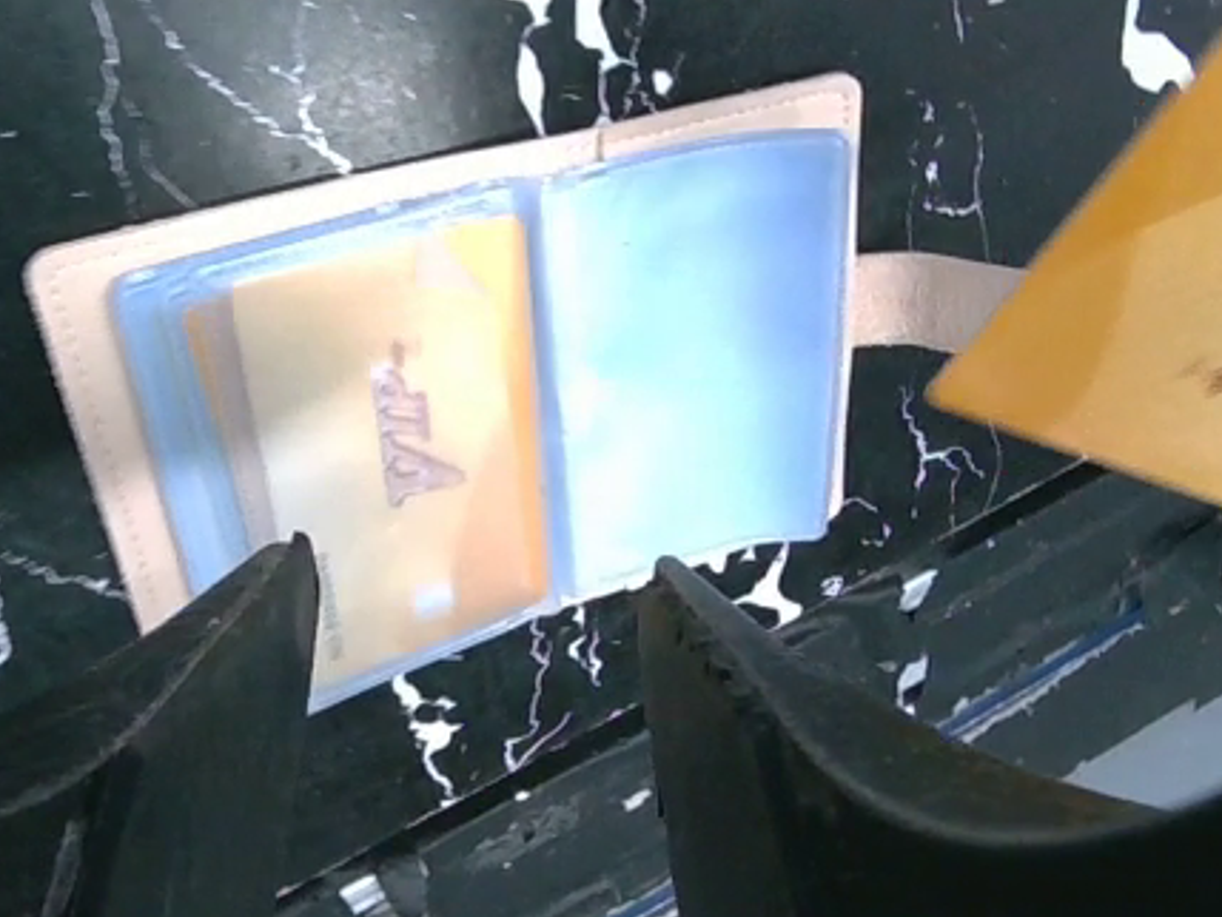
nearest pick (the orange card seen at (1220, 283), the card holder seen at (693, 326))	The orange card
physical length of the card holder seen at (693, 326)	15.0 cm
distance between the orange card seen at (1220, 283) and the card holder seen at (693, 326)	11.3 cm
